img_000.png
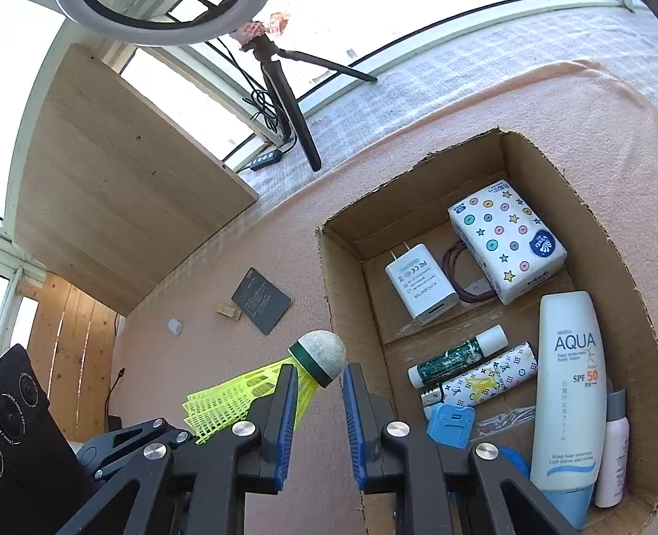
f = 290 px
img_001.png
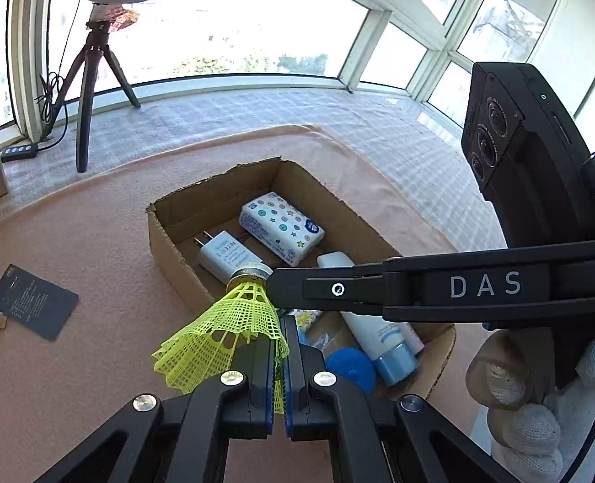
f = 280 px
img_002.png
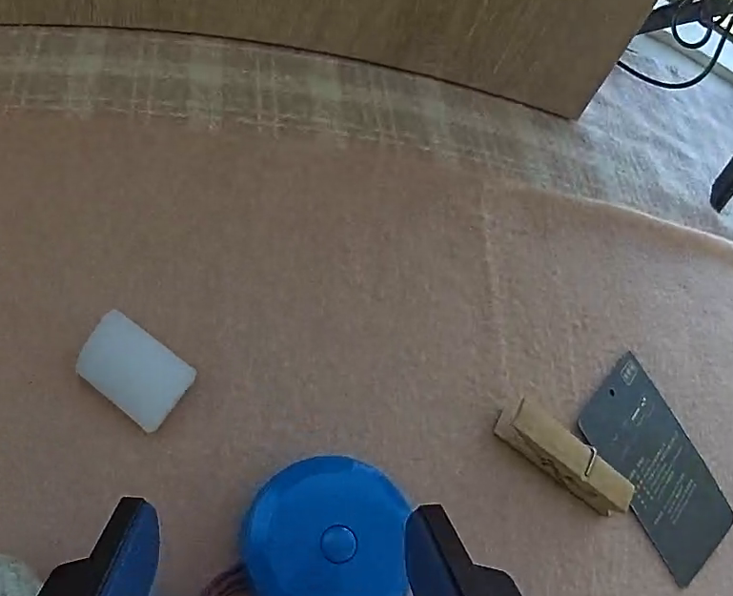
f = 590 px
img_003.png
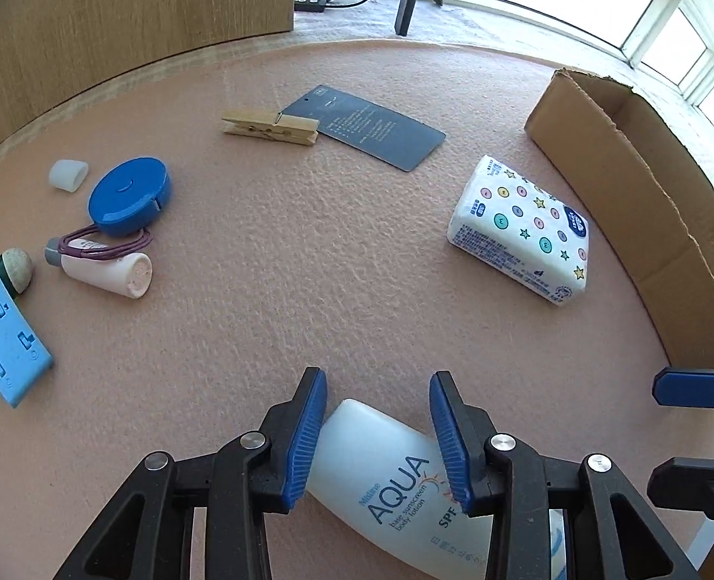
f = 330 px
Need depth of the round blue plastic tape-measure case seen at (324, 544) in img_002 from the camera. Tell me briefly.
Close to 0.143m.

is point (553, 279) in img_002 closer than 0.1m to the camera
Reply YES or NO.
NO.

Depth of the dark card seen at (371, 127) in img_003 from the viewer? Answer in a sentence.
The depth is 0.194m.

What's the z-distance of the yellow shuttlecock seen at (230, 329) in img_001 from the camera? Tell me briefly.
Estimated at 0.102m.

